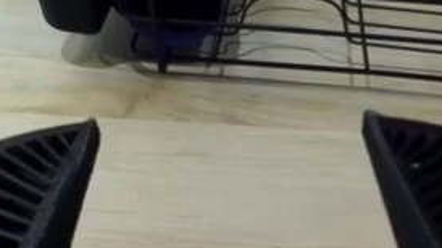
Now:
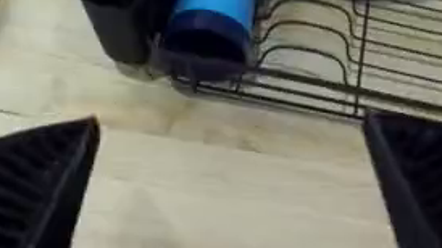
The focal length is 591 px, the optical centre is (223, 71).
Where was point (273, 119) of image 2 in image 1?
[265, 94]
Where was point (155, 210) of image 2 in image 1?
[113, 198]
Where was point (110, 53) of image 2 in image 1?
[51, 17]
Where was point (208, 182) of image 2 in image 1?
[187, 162]
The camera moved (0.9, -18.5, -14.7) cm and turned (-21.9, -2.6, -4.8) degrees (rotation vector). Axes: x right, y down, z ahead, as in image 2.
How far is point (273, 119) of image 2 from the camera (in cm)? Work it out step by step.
Match in image 1: (265, 94)
Lens distortion: small
Corrected for the turn = (265, 94) rotated by (21.9, 2.6, 4.8) degrees = (303, -135)
Disparity in y = -135 - 119 = -254 px
Pixels from centre = -135 - 71 = -206 px
Depth = (focal length × move down - pixels from centre × move ahead) / disparity = (591 × (-18.5) - (-206) × (-14.7)) / (-254) = (-10933.5 - 3028.2) / (-254) = -13961.7 / (-254) = 55.0 cm
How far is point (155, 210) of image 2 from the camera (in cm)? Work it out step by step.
Match in image 1: (113, 198)
Lens distortion: small
Corrected for the turn = (113, 198) rotated by (21.9, 2.6, 4.8) degrees = (141, -39)
Disparity in y = -39 - 210 = -249 px
Pixels from centre = -39 - 71 = -110 px
Depth = (focal length × move down - pixels from centre × move ahead) / disparity = (591 × (-18.5) - (-110) × (-14.7)) / (-249) = (-10933.5 - 1617) / (-249) = -12550.5 / (-249) = 50.4 cm
